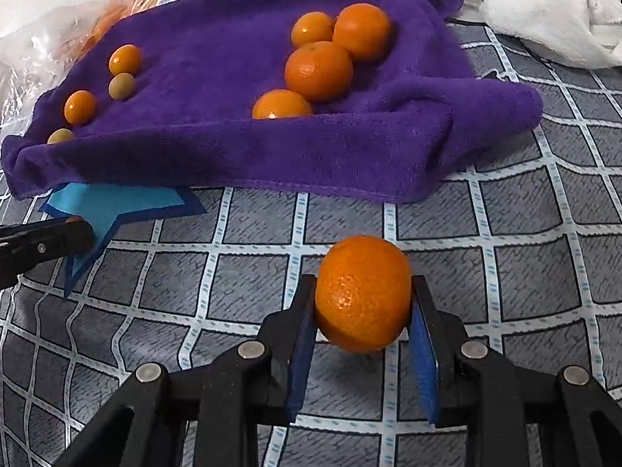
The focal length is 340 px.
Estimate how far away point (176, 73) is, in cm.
24.7
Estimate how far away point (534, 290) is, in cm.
12.8
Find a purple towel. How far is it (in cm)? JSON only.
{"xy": [415, 116], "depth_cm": 14.1}
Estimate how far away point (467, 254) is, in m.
0.142
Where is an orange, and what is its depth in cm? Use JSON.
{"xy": [362, 290], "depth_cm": 9.6}
